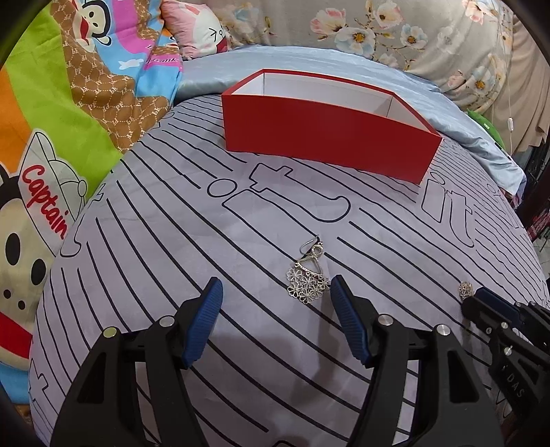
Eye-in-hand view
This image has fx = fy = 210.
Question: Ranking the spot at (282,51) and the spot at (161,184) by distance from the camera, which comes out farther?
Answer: the spot at (282,51)

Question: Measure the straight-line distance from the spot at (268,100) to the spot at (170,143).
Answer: approx. 135 mm

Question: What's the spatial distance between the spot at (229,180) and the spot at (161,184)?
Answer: approx. 67 mm

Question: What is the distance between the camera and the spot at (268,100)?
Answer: approx. 167 mm

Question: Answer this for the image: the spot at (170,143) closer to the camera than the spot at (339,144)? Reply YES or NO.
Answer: NO

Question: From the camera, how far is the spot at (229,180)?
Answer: approx. 184 mm

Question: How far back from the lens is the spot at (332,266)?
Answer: approx. 136 mm

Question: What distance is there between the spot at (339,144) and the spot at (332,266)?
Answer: approx. 121 mm

